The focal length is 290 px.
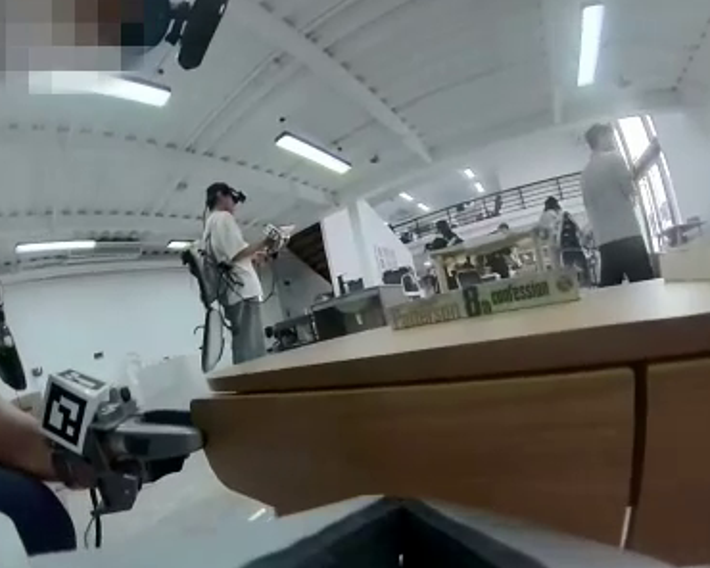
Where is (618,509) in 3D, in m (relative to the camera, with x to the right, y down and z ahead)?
(0.114, 0.093, 0.068)

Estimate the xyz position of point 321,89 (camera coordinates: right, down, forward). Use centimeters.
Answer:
(-39.4, -203.9, 291.3)

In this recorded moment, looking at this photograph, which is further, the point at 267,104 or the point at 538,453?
the point at 267,104

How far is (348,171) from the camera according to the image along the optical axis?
4.759 meters

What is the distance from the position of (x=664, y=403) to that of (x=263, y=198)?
5419 millimetres

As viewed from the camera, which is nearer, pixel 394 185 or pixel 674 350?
pixel 674 350

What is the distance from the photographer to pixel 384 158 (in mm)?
4463

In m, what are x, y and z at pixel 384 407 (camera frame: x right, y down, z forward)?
(0.015, 0.065, 0.143)

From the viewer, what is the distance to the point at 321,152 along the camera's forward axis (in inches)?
137.90

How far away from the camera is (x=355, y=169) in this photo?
472.1 centimetres

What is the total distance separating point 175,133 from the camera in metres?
2.966

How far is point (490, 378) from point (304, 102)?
3.626m

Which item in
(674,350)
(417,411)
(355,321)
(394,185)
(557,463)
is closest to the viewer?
(674,350)

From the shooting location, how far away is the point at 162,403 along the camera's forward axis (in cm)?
225.5

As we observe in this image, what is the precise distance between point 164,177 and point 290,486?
4524mm

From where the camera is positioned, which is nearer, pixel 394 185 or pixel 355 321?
pixel 355 321

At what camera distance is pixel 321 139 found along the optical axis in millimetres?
3783

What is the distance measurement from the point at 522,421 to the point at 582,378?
31 millimetres

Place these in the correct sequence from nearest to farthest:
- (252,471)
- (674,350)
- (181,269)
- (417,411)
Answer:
1. (674,350)
2. (417,411)
3. (252,471)
4. (181,269)

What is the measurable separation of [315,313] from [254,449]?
2624 millimetres

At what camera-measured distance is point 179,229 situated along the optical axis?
16.315 ft

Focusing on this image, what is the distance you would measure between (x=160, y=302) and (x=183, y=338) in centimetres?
84.5

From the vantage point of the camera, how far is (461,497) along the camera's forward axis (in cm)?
11.5
